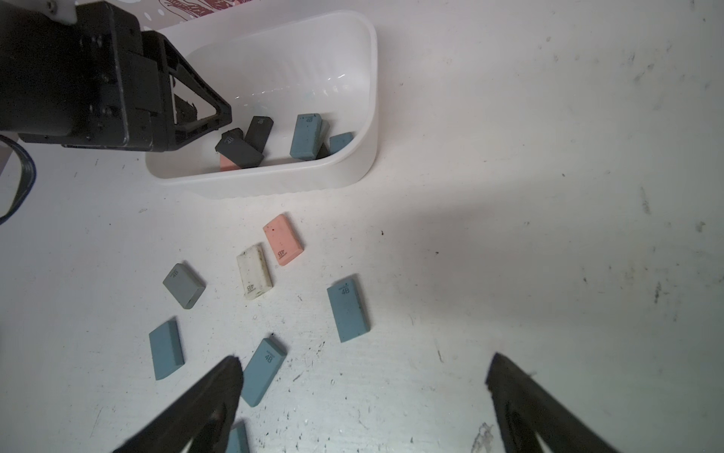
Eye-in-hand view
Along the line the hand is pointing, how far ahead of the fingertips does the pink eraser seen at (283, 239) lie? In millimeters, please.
157
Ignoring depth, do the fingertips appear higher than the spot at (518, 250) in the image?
no
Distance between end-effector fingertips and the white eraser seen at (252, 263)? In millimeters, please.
194
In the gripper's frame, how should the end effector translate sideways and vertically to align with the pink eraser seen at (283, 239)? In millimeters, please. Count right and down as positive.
-82, 38
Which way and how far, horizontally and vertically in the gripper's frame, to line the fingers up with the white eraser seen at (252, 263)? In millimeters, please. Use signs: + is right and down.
-112, 58
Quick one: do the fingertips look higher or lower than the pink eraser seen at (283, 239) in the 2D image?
lower
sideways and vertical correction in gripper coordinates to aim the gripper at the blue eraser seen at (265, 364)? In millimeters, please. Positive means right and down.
-87, 112
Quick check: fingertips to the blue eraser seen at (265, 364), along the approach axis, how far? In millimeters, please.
83
